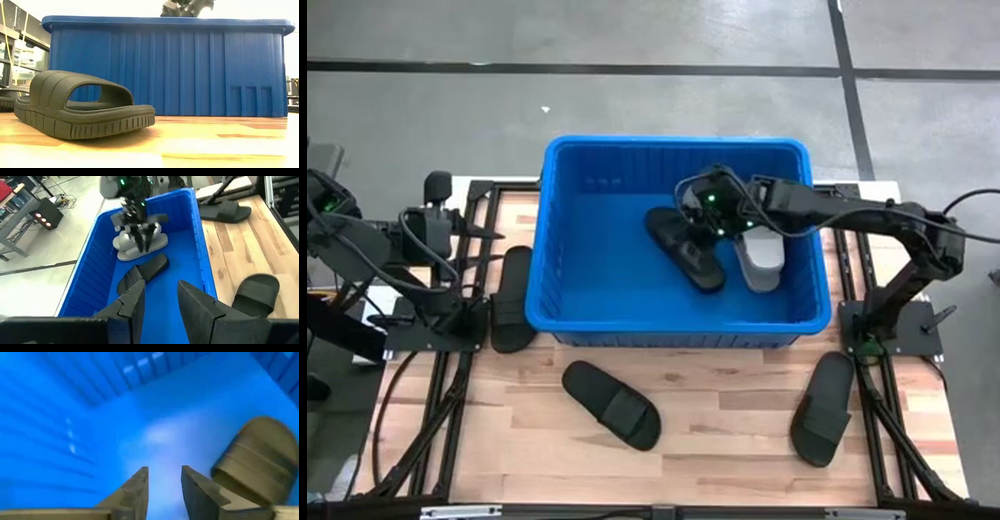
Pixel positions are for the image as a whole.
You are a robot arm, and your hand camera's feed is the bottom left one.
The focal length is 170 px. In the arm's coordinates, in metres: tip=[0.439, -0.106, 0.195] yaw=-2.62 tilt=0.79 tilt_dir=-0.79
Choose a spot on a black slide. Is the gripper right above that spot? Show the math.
Black slide: pixel (260, 464)
Where the gripper would land: (185, 499)
Offset right in the picture: about 0.113 m
Offset up in the picture: about 0.042 m
Picture right, in the arm's axes = (cos(yaw), sin(yaw)) = (cos(-2.62), sin(-2.62)) = (-0.867, -0.498)
Picture up, in the arm's axes = (-sin(yaw), cos(yaw)) = (0.498, -0.867)
Move = offset right * picture right + offset up * picture up = 0.113 * (-0.867, -0.498) + 0.042 * (0.498, -0.867) = (-0.077, -0.093) m
Target = tip + move = (0.439, -0.106) + (-0.077, -0.093) = (0.362, -0.199) m
Length of the move = sqrt((-0.077)^2 + (-0.093)^2) = 0.121 m
Lined up (within 0.02 m)? 0.121 >= 0.02, so no
